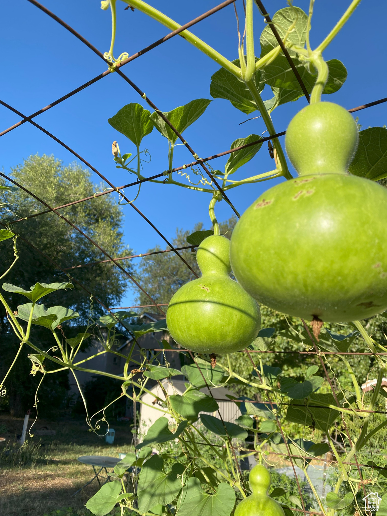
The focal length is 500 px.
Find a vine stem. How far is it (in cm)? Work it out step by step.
Position in the image: (269, 127)
Edges: (251, 80), (290, 178)
Span in pixels = √((290 - 251)² + (178 - 80)²) = 105 px
Real span ≈ 16.8 cm
Depth = focal length · real span / span in pixels = 500 · 16.8 / 105 = 80.0 cm
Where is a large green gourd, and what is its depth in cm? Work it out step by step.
Position in the image: (213, 306)
Edges: (213, 234), (213, 352)
Span in pixels = 352 - 234 = 118 px
Real span ≈ 19.0 cm
Depth = focal length · real span / span in pixels = 500 · 19.0 / 118 = 80.5 cm
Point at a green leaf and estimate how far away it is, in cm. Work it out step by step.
Position in the image: (291, 82)
Edges: (262, 74), (345, 78)
Span in pixels = √((345 - 262)² + (78 - 74)²) = 83 px
Real span ≈ 13.9 cm
Depth = focal length · real span / span in pixels = 500 · 13.9 / 83 = 83.7 cm
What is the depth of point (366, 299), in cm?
52.9
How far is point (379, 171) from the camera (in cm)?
84.9
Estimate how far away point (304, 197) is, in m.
0.540
